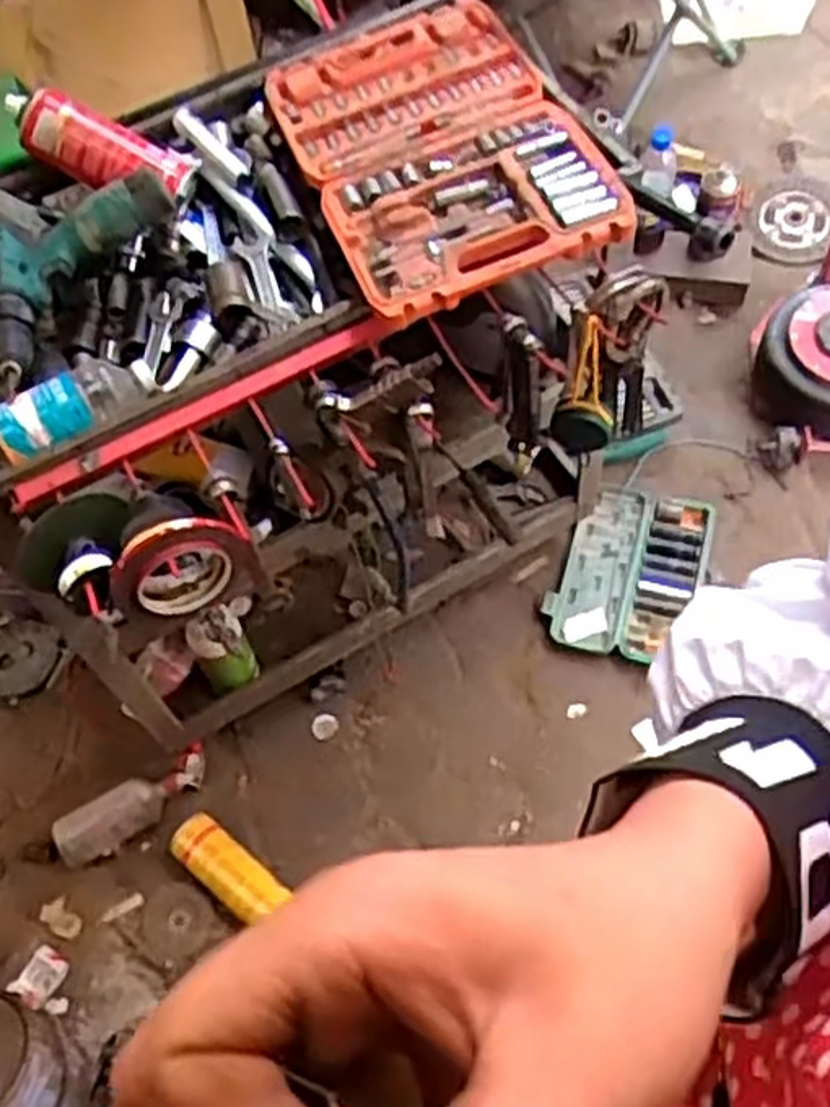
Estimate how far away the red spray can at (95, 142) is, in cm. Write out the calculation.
Edge pixels: (18, 110), (183, 195)
Actual size: about 17.8 cm
Size in the image = sqrt((183 - 18)^2 + (195 - 110)^2) = 186 px
Focal length: about 1060 px
Depth = focal length * actual size / size in the image = 1060 * 17.8 / 186 = 101.4 cm
